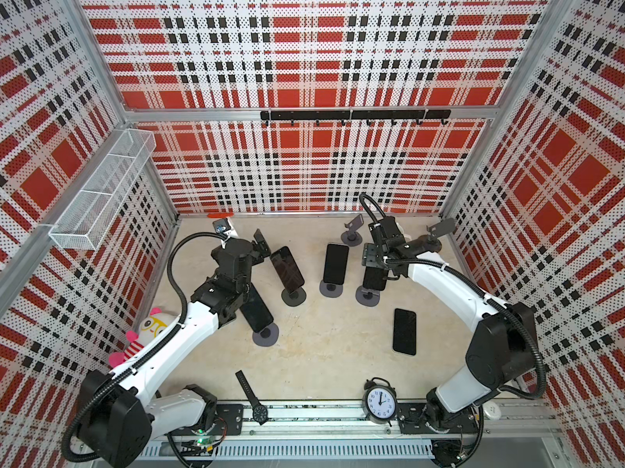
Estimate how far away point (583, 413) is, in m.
0.675
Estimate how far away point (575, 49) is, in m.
0.687
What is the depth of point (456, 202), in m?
1.178
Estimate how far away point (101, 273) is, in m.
0.827
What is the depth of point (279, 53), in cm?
79.4
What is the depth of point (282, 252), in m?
0.915
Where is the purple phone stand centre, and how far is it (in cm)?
(351, 238), 114.3 cm
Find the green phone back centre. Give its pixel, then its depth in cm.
(336, 254), 90.9 cm
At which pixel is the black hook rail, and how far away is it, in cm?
(418, 115), 89.9 cm
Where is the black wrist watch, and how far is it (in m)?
(260, 412), 0.756 m
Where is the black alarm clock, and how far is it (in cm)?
(379, 400), 75.3 cm
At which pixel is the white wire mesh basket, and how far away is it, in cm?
(83, 224), 69.4 cm
